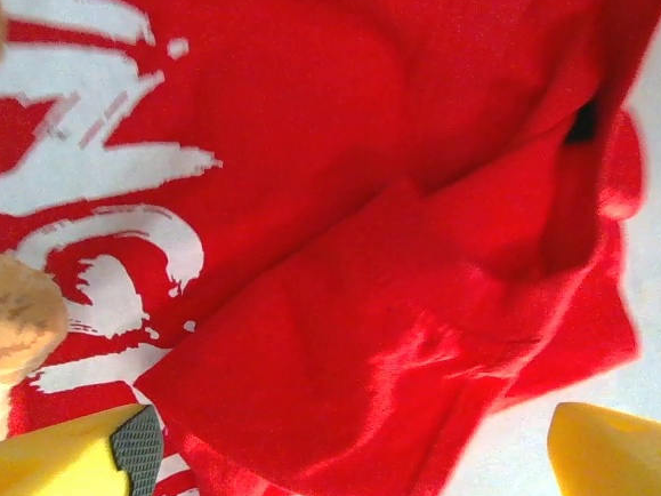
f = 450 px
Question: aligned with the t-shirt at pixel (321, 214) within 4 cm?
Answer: Yes

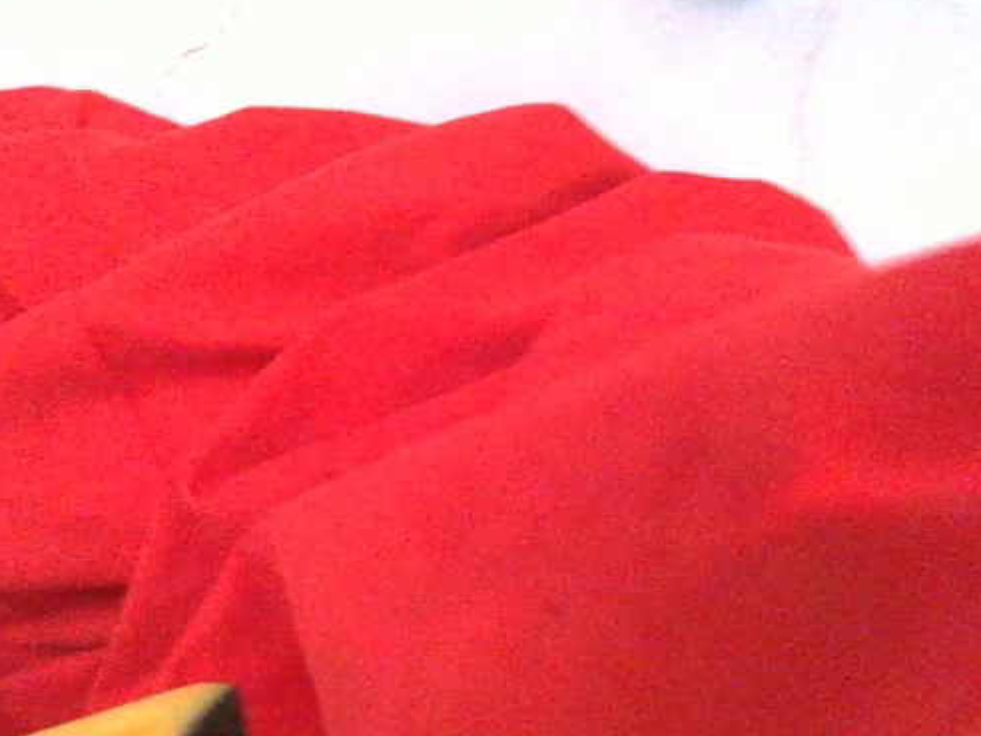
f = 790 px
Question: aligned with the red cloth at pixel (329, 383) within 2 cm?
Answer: No

